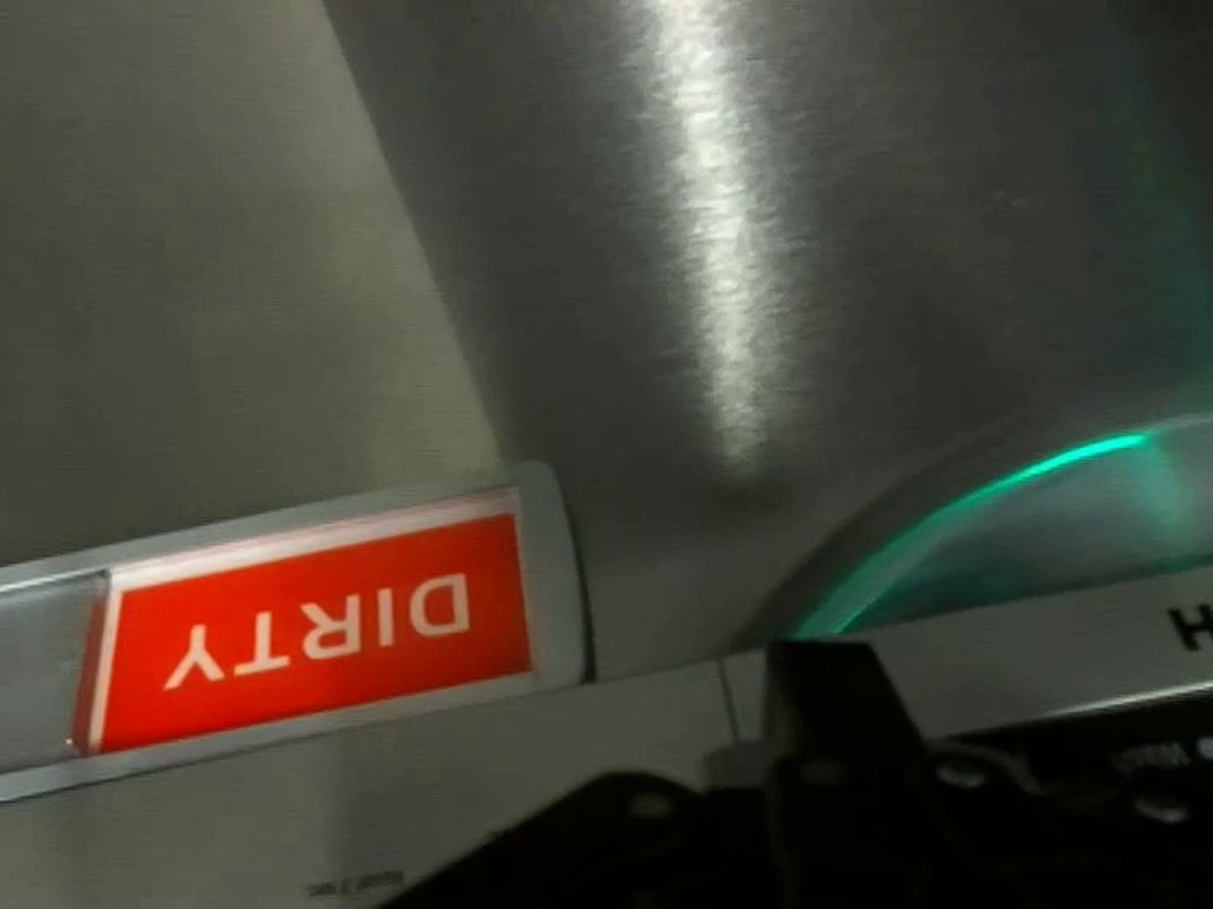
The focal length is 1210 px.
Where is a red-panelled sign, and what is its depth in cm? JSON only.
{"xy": [319, 620], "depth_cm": 21.4}
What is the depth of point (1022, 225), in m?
0.256
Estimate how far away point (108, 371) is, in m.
0.271
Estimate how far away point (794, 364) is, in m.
0.242
